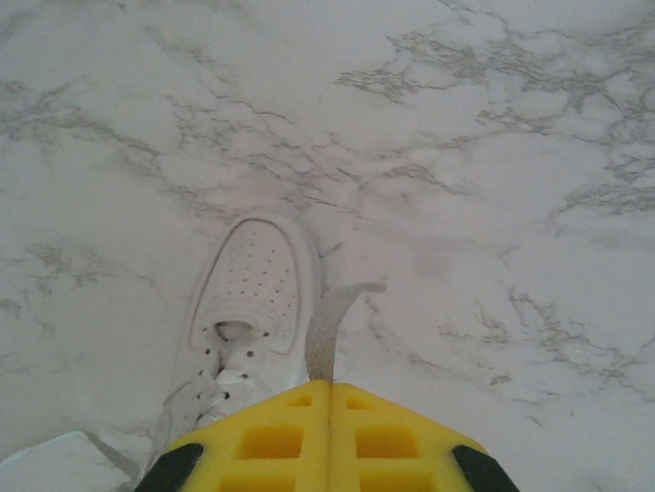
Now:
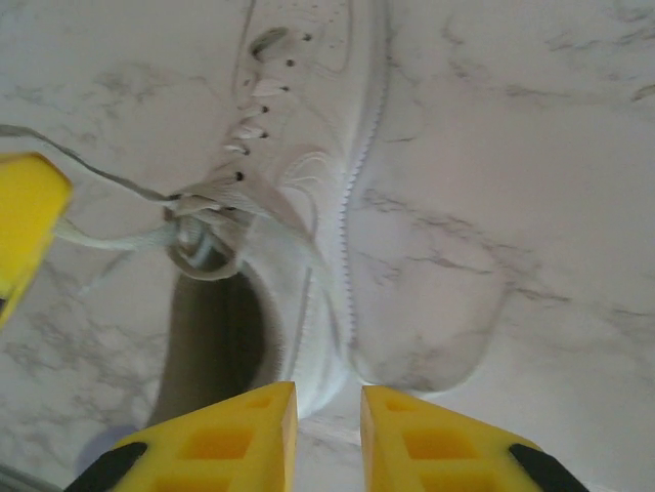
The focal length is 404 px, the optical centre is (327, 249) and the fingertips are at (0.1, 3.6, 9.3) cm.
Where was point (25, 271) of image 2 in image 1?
out of view
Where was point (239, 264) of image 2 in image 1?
out of view
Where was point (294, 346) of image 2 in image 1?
out of view
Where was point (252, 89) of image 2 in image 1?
[215, 372]
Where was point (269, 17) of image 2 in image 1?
[232, 302]
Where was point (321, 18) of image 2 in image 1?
[277, 315]
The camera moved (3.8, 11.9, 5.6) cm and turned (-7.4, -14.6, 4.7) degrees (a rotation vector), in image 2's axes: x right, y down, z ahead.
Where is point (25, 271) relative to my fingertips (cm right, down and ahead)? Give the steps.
Same point in image 1: out of view, so can't triangulate
Depth ≈ 11.7 cm
Right of the camera ≈ -8.9 cm
Down from the camera ≈ 0.6 cm
From the fingertips = (right, down, depth) - fingertips = (-8.9, 0.6, 11.7) - (0.1, 3.6, 9.3) = (-9.0, -3.0, 2.4) cm
Between the fingers? no
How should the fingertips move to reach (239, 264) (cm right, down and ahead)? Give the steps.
Same point in image 1: out of view, so can't triangulate
Depth ≈ 16.8 cm
Right of the camera = (x - centre x) * depth / focal length = (239 - 327) * 16.8 / 404 = -3.7 cm
Down from the camera = (y - centre y) * depth / focal length = (264 - 249) * 16.8 / 404 = 0.6 cm
From the fingertips = (right, down, depth) - fingertips = (-3.7, 0.6, 16.8) - (0.1, 3.6, 9.3) = (-3.8, -3.0, 7.5) cm
Between the fingers? no
